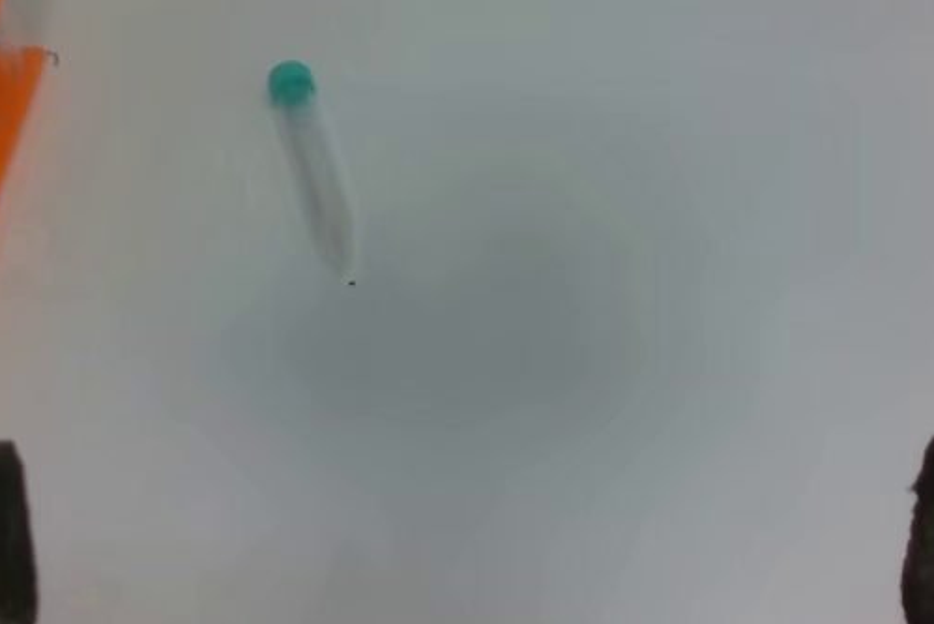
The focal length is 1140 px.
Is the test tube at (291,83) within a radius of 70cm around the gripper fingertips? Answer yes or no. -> yes
